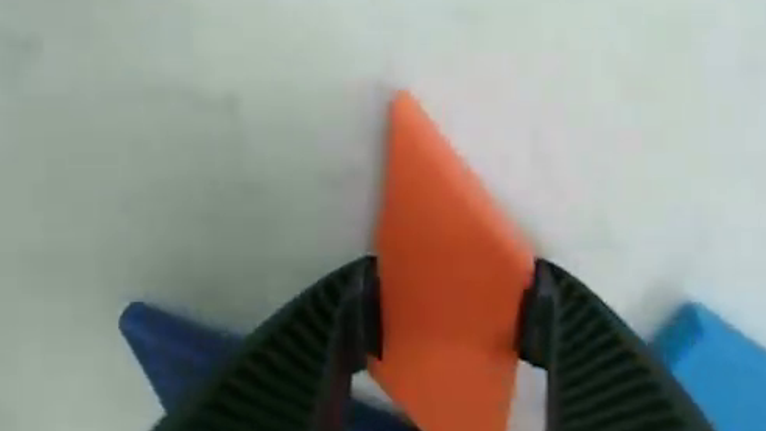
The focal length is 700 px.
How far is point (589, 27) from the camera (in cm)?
10.5
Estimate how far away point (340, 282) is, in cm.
11.4
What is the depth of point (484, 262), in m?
0.12
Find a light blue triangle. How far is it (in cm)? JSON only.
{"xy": [748, 378], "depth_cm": 11.8}
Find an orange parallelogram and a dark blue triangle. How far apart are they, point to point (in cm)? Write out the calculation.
Orange parallelogram: at (442, 203), depth ≈ 11.2 cm
Dark blue triangle: at (178, 349), depth ≈ 11.6 cm
Gap across the image ≈ 5.0 cm
Depth gap = 11.6 - 11.2 = 0.4 cm
Distance = √(gap across the image² + depth gap²) = √(5.0² + 0.4²) = 5.0 cm
